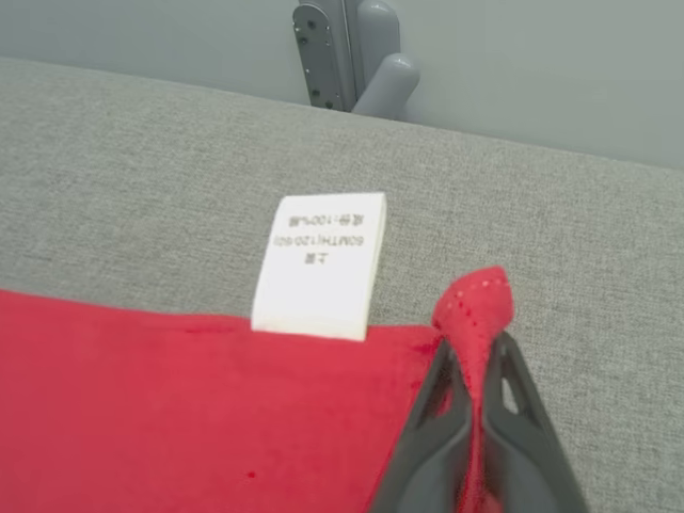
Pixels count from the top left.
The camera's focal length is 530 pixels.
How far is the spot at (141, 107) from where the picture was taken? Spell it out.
twenty-seven centimetres
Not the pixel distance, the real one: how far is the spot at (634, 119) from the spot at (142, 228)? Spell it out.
forty-nine centimetres
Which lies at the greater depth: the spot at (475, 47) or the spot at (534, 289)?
the spot at (475, 47)
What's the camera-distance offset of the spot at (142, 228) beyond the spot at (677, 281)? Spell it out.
three centimetres
